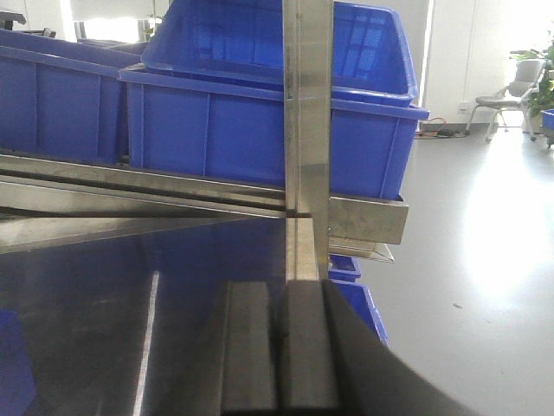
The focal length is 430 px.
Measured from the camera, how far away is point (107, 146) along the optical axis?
740mm

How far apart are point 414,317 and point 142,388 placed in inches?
56.42

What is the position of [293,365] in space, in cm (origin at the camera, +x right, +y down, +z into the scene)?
(0.3, 3.3, 8.3)

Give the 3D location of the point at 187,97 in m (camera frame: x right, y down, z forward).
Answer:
(-0.137, -0.145, 0.654)

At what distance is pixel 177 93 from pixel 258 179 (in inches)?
7.20

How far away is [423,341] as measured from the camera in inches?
56.81

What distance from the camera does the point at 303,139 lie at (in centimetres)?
60.1

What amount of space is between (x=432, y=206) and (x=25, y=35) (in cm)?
227.2

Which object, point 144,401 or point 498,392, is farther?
point 498,392

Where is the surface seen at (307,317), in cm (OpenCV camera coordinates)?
(0.7, 2.9, 9.8)

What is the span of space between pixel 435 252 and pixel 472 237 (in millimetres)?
264

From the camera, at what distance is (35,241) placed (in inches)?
21.68

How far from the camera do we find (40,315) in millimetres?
389

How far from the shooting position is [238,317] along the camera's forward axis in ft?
0.319

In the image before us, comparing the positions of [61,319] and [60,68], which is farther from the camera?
[60,68]

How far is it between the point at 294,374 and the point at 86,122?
734 millimetres

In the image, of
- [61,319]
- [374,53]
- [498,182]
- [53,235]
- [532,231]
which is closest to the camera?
[61,319]

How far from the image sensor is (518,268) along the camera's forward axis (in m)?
1.858

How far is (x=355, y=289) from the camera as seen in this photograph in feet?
3.933

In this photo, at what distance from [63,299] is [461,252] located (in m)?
1.929

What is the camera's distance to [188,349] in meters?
0.352

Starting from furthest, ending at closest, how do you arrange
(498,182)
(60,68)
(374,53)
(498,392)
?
(498,182), (498,392), (374,53), (60,68)

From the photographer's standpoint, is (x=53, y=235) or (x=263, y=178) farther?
(x=263, y=178)
